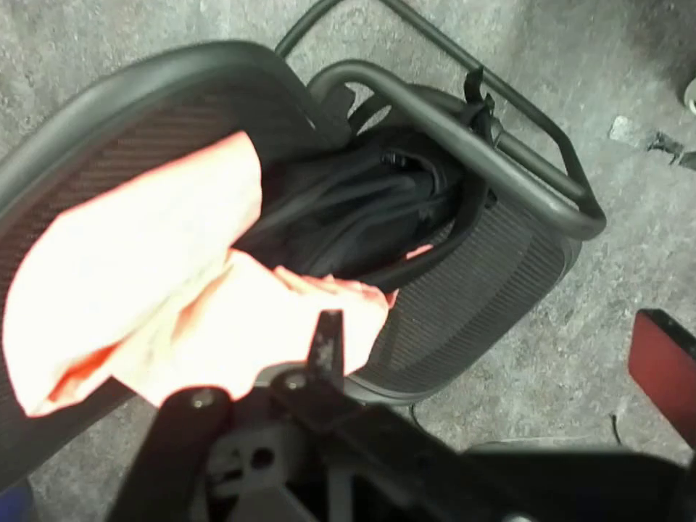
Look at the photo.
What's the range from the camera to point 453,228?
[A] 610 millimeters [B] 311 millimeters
A
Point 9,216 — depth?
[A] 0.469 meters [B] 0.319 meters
B
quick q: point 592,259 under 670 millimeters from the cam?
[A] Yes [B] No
B
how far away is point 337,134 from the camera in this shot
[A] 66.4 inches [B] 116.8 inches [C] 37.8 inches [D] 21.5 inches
D
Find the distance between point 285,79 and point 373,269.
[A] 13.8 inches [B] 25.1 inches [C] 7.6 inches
C
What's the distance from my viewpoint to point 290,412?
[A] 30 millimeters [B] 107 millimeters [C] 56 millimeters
B
